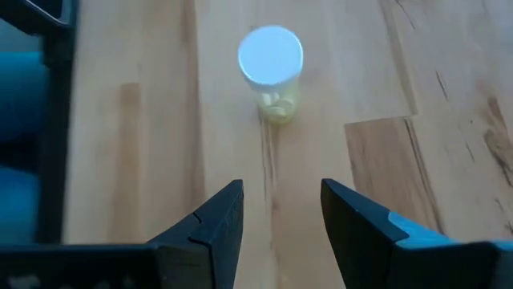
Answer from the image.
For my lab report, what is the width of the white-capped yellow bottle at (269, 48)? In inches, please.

0.9 inches

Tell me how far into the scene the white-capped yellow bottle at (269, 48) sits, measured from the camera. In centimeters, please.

That's 10.3 centimeters.

